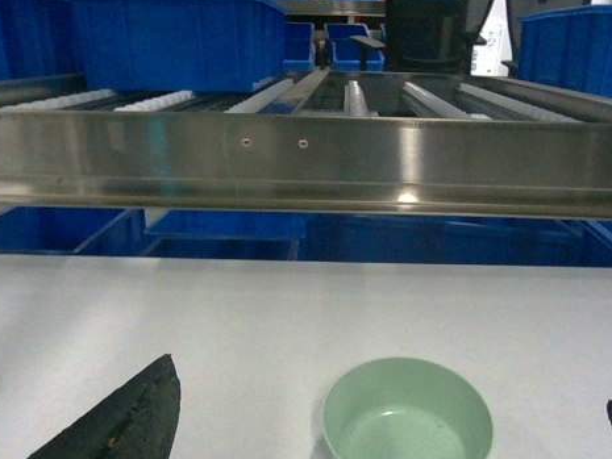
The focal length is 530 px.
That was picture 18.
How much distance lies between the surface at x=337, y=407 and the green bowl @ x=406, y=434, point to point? 6cm
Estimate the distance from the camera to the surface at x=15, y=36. 98cm
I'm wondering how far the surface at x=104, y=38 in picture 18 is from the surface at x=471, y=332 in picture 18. 86cm
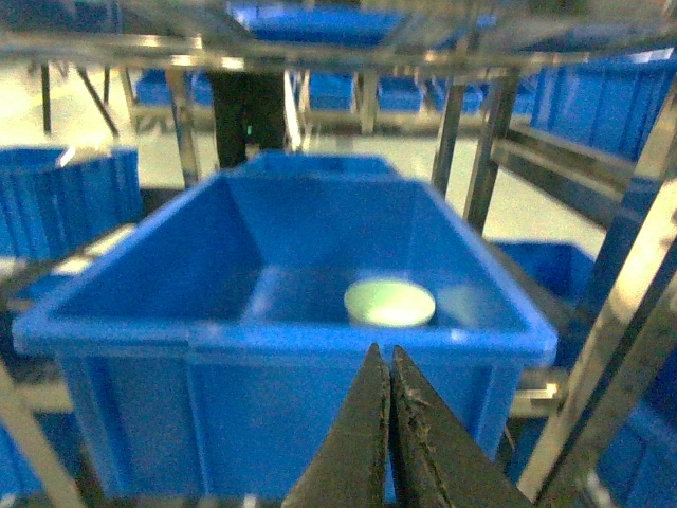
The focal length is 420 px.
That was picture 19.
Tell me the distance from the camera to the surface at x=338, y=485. 6cm
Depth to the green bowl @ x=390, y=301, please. 62cm
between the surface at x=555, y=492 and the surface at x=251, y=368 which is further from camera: the surface at x=555, y=492
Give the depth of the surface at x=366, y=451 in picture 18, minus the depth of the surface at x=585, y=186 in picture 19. -26cm
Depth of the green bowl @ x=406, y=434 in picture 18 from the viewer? 39cm
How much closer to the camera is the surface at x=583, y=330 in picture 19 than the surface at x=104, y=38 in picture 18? 54cm
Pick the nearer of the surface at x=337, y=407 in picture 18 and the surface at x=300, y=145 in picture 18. the surface at x=337, y=407 in picture 18
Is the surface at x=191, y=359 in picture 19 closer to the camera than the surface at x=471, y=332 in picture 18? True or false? true
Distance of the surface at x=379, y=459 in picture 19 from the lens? 6cm
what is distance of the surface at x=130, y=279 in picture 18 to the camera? 60cm
